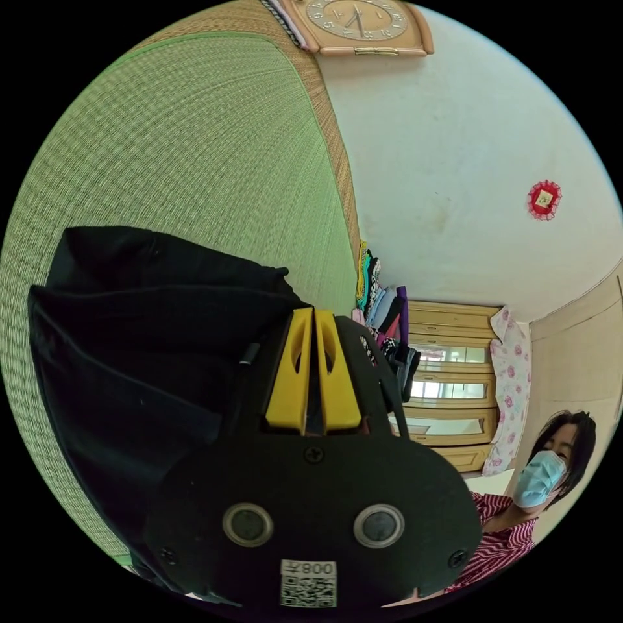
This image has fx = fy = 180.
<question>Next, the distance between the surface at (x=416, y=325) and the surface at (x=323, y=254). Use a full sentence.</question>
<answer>From the surface at (x=416, y=325) to the surface at (x=323, y=254) it is 169 cm.</answer>
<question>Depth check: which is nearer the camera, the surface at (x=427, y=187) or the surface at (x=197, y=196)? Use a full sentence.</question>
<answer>Of the surface at (x=197, y=196) and the surface at (x=427, y=187), the one nearer the lens is the surface at (x=197, y=196).</answer>
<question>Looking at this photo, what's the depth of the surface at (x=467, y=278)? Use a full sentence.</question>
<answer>Relative to the camera, the surface at (x=467, y=278) sits at a depth of 123 cm.</answer>
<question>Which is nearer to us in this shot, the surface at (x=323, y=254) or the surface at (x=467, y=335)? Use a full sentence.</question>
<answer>Between the surface at (x=323, y=254) and the surface at (x=467, y=335), the one more in the foreground is the surface at (x=323, y=254).</answer>
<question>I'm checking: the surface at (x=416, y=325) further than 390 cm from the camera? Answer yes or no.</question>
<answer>no</answer>
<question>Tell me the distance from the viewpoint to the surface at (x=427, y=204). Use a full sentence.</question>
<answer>The distance between the lens and the surface at (x=427, y=204) is 75 cm.</answer>
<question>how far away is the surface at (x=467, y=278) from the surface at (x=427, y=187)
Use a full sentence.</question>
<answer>The direct distance between the surface at (x=427, y=187) and the surface at (x=467, y=278) works out to 101 cm.</answer>
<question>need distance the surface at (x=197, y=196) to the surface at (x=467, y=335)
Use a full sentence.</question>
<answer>The surface at (x=197, y=196) and the surface at (x=467, y=335) are 224 cm apart.</answer>
